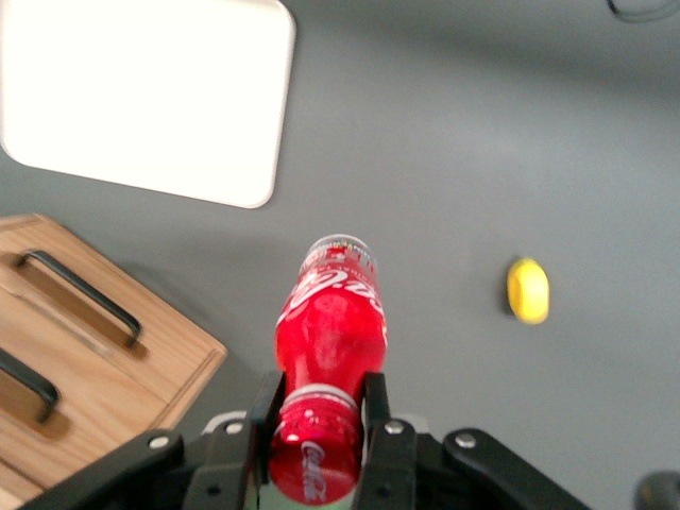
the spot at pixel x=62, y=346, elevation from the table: 17.4 centimeters.
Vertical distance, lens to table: 57.8 centimeters.
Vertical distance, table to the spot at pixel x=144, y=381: 14.6 centimeters.
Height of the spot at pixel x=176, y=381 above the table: 11.6 centimeters.
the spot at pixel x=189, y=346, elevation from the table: 4.8 centimeters.
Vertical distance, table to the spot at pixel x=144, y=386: 15.3 centimeters.
